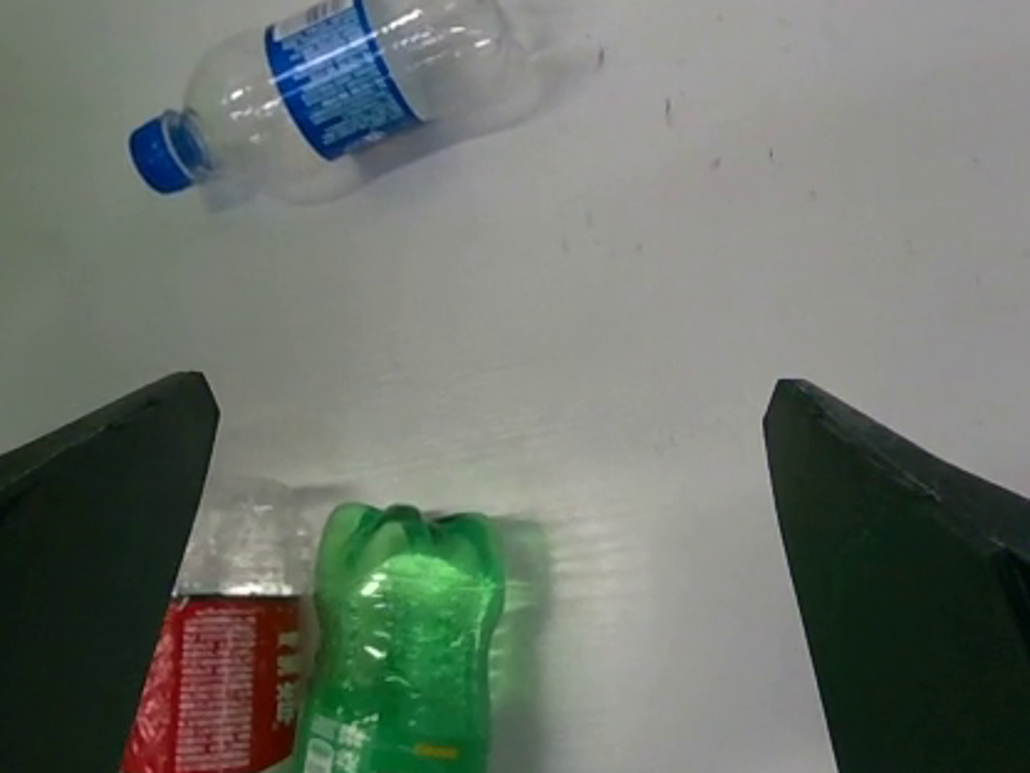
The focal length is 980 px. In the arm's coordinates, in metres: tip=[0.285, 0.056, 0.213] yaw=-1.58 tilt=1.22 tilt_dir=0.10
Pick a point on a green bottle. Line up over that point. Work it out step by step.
Green bottle: pixel (392, 742)
Going straight down, the gripper lands at: (682, 520)
Error right in the image ≈ -0.076 m
Error up in the image ≈ -0.066 m
Image right, in the arm's axes = (cos(yaw), sin(yaw)) = (cos(-1.58), sin(-1.58)) = (-0.009, -1.000)
Image up, in the arm's axes = (-sin(yaw), cos(yaw)) = (1.000, -0.009)
Move = error right × image right + error up × image up = -0.076 × (-0.009, -1.000) + (-0.066) × (1.000, -0.009) = (-0.065, 0.077) m
Goal = tip + move = (0.285, 0.056) + (-0.065, 0.077) = (0.220, 0.133) m
Distance to move = √((-0.065)² + 0.077²) = 0.101 m
Already lined up (within 0.02 m)? 0.101 ≥ 0.02, so no
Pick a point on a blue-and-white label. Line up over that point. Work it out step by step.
Blue-and-white label: pixel (337, 87)
Going straight down, the gripper lands at: (682, 520)
Error right in the image ≈ -0.108 m
Error up in the image ≈ 0.149 m
Image right, in the arm's axes = (cos(yaw), sin(yaw)) = (cos(-1.58), sin(-1.58)) = (-0.009, -1.000)
Image up, in the arm's axes = (-sin(yaw), cos(yaw)) = (1.000, -0.009)
Move = error right × image right + error up × image up = -0.108 × (-0.009, -1.000) + 0.149 × (1.000, -0.009) = (0.150, 0.107) m
Goal = tip + move = (0.285, 0.056) + (0.150, 0.107) = (0.435, 0.163) m
Distance to move = √(0.150² + 0.107²) = 0.184 m
Already lined up (within 0.02 m)? 0.184 ≥ 0.02, so no
